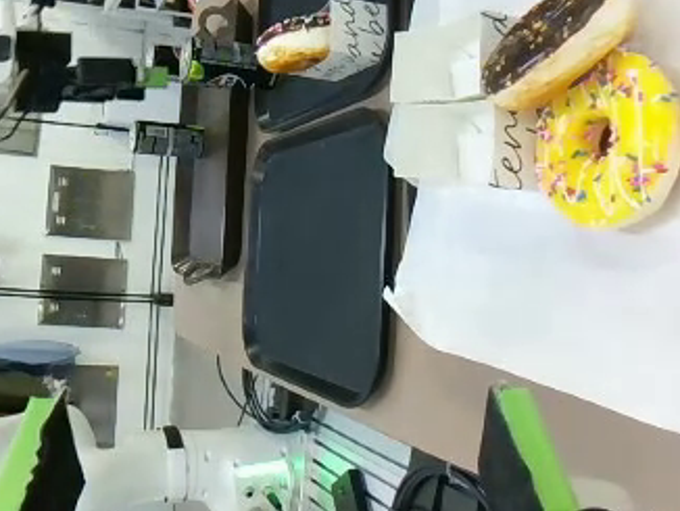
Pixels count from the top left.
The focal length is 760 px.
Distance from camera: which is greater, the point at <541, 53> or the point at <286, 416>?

Of the two, the point at <541, 53> and the point at <286, 416>, the farther is the point at <286, 416>.

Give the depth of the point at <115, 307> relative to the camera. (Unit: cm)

The camera sees the point at <115, 307> at a depth of 320.6 centimetres.

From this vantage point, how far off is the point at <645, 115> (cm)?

The depth of the point at <645, 115> is 33.8 centimetres.

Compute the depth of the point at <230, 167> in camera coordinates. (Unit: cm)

The z-distance from the camera to the point at <230, 167> is 90.2 centimetres.

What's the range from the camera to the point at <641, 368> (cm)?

From the lens, the point at <641, 368> is about 36.8 centimetres away.

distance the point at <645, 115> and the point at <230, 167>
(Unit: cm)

The distance of the point at <645, 115> from the point at <230, 167> is about 63.0 centimetres.

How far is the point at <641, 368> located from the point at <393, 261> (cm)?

The direct distance between the point at <641, 368> and the point at <393, 261> works out to 26.2 centimetres.

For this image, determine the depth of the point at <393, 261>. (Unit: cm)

The depth of the point at <393, 261> is 59.9 centimetres.

